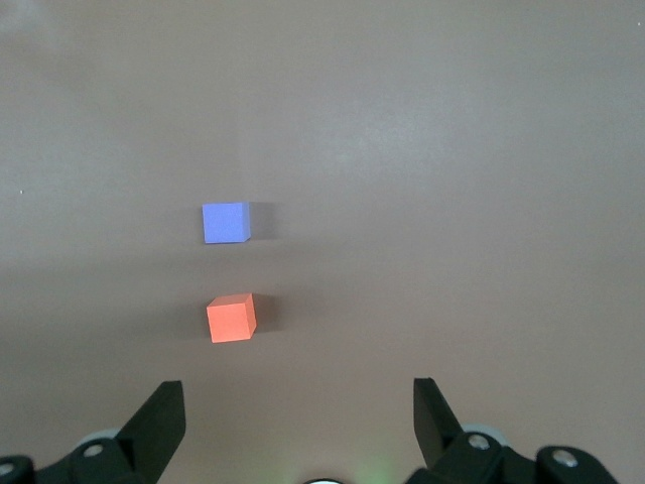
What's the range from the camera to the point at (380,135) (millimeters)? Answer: It's 633 millimeters away.
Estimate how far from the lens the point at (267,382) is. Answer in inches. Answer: That's 27.7 inches.
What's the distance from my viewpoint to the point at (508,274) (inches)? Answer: The point at (508,274) sits about 26.3 inches away.
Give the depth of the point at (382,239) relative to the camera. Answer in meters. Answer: Roughly 0.660 meters from the viewpoint.
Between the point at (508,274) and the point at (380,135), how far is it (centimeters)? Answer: I'd say 32.3 centimeters.
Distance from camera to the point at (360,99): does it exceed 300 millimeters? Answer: yes
